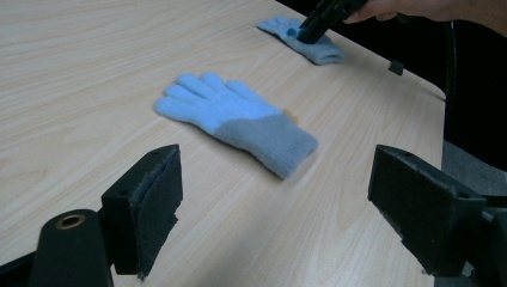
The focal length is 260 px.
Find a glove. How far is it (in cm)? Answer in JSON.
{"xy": [212, 104], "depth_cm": 21.9}
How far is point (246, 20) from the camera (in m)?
0.38
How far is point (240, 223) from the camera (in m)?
0.17
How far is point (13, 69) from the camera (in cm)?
19.9
